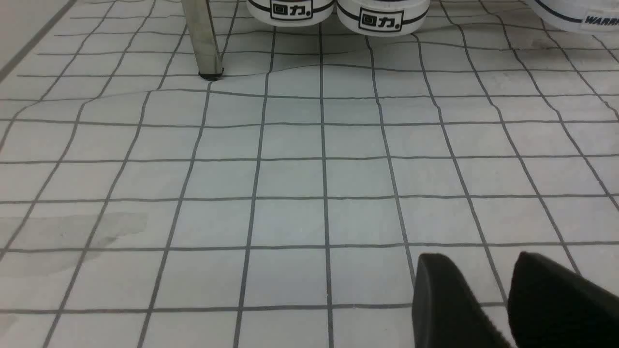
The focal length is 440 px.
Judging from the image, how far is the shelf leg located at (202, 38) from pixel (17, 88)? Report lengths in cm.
17.1 centimeters
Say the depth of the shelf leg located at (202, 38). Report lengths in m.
0.371 meters
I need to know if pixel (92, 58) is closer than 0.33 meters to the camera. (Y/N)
N
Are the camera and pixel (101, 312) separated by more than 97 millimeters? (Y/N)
Y
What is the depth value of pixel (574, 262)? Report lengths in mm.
258 millimeters
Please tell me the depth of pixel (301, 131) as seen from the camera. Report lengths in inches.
13.5 inches
